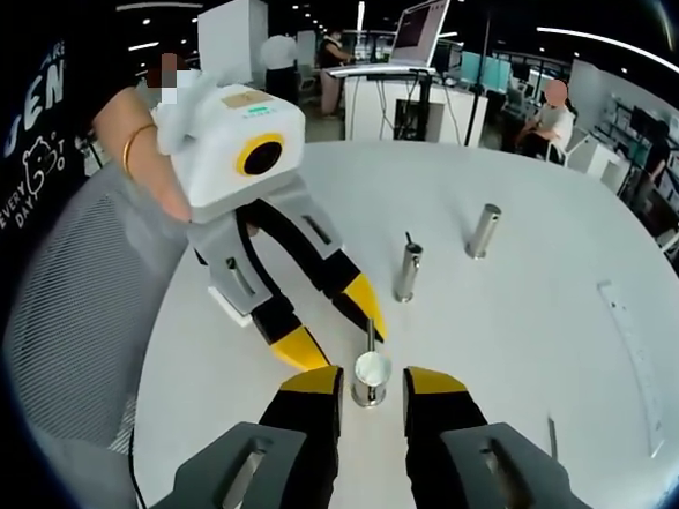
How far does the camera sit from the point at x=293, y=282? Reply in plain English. Looks like 242 millimeters.
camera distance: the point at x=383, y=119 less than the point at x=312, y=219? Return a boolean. False
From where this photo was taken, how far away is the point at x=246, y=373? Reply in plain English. 177 millimeters from the camera.
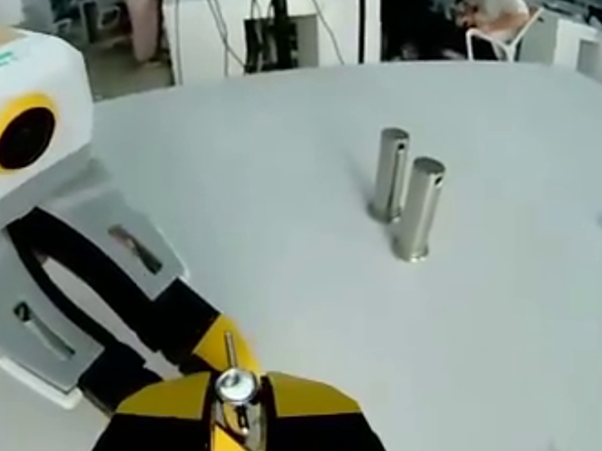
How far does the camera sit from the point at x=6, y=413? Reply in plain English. Looks like 140 millimeters.
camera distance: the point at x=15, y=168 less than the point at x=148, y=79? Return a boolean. True
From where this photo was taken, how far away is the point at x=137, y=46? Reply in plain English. 3125 millimeters from the camera.
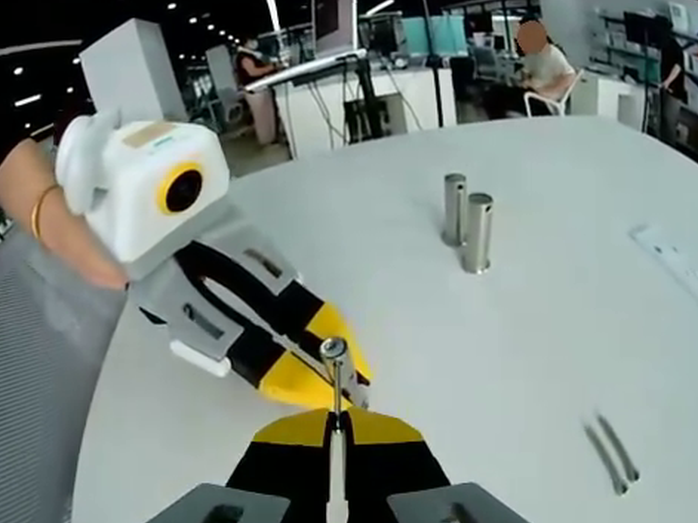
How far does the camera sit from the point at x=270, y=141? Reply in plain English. Looks like 3476 millimeters.
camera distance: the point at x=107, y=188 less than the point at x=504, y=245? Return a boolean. True
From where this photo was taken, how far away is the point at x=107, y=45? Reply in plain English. 2271 millimeters from the camera.
